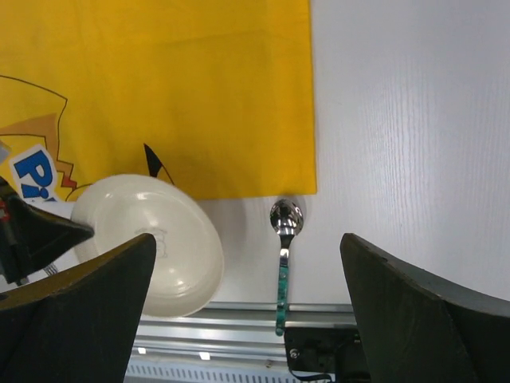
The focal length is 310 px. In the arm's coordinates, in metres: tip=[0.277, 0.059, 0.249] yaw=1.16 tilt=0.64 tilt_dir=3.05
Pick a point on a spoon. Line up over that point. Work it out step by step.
Spoon: at (285, 215)
Where the gripper would land: (294, 160)
Error right in the image ≈ -0.006 m
Error up in the image ≈ -0.061 m
Image right, in the arm's axes = (cos(yaw), sin(yaw)) = (cos(1.16), sin(1.16)) = (0.399, 0.917)
Image up, in the arm's axes = (-sin(yaw), cos(yaw)) = (-0.917, 0.399)
Move = error right × image right + error up × image up = -0.006 × (0.399, 0.917) + (-0.061) × (-0.917, 0.399) = (0.054, -0.030) m
New position = tip + move = (0.277, 0.059) + (0.054, -0.030) = (0.331, 0.029) m
Distance to move = √(0.054² + (-0.030)²) = 0.062 m
Lined up before the move (within 0.02 m)? 0.062 ≥ 0.02, so no
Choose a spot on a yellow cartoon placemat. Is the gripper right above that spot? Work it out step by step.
Yellow cartoon placemat: at (183, 92)
Where the gripper would land: (294, 160)
Error right in the image ≈ -0.136 m
Error up in the image ≈ 0.077 m
Image right, in the arm's axes = (cos(yaw), sin(yaw)) = (cos(1.16), sin(1.16)) = (0.399, 0.917)
Image up, in the arm's axes = (-sin(yaw), cos(yaw)) = (-0.917, 0.399)
Move = error right × image right + error up × image up = -0.136 × (0.399, 0.917) + 0.077 × (-0.917, 0.399) = (-0.125, -0.094) m
New position = tip + move = (0.277, 0.059) + (-0.125, -0.094) = (0.152, -0.035) m
Distance to move = √((-0.125)² + (-0.094)²) = 0.156 m
Lined up (within 0.02 m)? 0.156 ≥ 0.02, so no
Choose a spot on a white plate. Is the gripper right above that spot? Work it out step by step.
White plate: at (126, 205)
Where the gripper would land: (294, 160)
Error right in the image ≈ -0.212 m
Error up in the image ≈ -0.064 m
Image right, in the arm's axes = (cos(yaw), sin(yaw)) = (cos(1.16), sin(1.16)) = (0.399, 0.917)
Image up, in the arm's axes = (-sin(yaw), cos(yaw)) = (-0.917, 0.399)
Move = error right × image right + error up × image up = -0.212 × (0.399, 0.917) + (-0.064) × (-0.917, 0.399) = (-0.026, -0.220) m
New position = tip + move = (0.277, 0.059) + (-0.026, -0.220) = (0.251, -0.161) m
Distance to move = √((-0.026)² + (-0.220)²) = 0.222 m
Lined up (within 0.02 m)? 0.222 ≥ 0.02, so no
